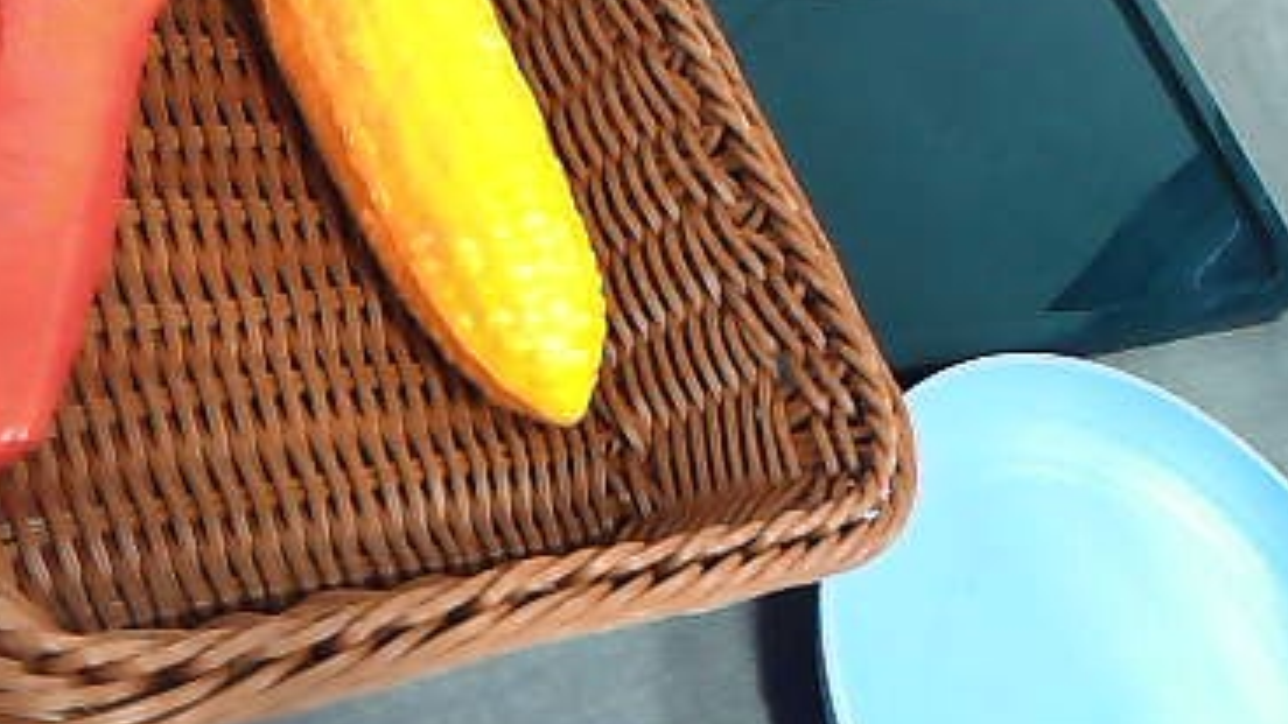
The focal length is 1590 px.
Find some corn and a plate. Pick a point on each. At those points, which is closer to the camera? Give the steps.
Corn: pixel (418, 106), depth ≈ 32.4 cm
Plate: pixel (1118, 676), depth ≈ 43.1 cm
Compare the depths: 32.4 < 43.1
Closer to the camera: corn
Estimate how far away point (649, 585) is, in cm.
28.9
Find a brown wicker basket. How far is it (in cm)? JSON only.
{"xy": [278, 515], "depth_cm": 31.5}
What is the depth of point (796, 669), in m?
0.377
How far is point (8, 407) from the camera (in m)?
0.273
